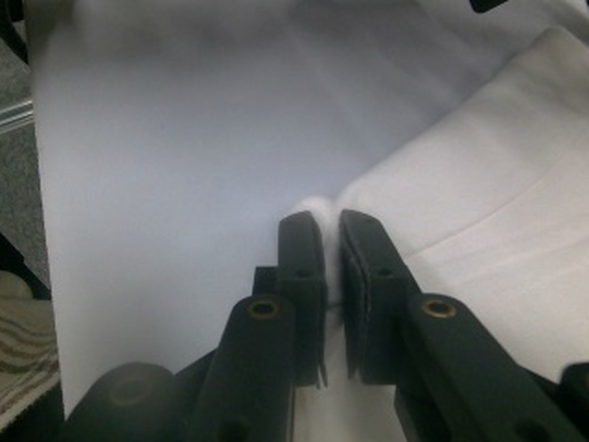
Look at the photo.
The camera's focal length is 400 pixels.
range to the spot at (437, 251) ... 9.8 cm.
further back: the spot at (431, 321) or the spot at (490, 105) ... The spot at (490, 105).
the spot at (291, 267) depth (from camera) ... 8.1 cm.
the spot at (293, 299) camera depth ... 7.8 cm.
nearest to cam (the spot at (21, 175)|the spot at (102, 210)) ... The spot at (102, 210).
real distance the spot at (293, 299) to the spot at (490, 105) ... 10.8 cm.
